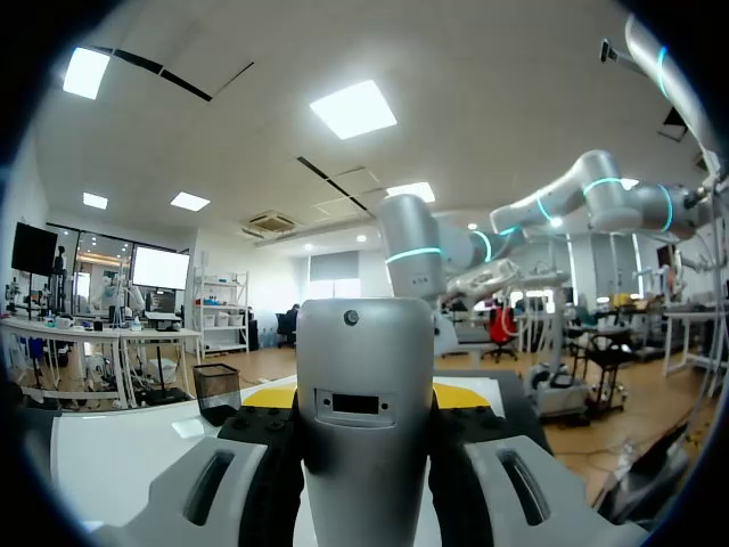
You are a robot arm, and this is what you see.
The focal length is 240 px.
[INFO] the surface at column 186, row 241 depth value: 4.22 m
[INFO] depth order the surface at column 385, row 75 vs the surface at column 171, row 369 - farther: the surface at column 171, row 369
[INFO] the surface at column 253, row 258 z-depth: 5.24 m
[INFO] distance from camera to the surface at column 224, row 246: 4.63 m
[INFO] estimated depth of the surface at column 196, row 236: 4.05 m
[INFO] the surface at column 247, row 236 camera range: 4.90 m
